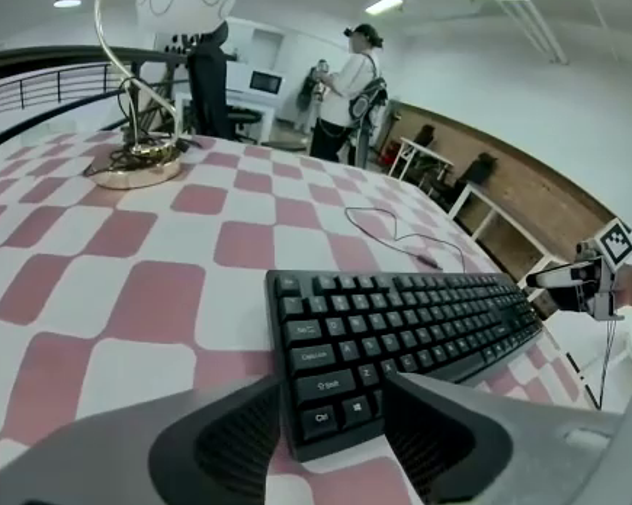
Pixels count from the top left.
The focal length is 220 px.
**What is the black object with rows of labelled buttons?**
A computer keyboard

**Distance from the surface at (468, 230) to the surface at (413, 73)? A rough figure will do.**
3.9 m.

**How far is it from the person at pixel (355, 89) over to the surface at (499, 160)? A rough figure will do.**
2.4 m.

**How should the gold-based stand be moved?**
Keep it upright and mind the cable around its base

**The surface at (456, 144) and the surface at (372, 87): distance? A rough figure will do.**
2.4 m.

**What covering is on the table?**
The table has a pink and white checkered covering.

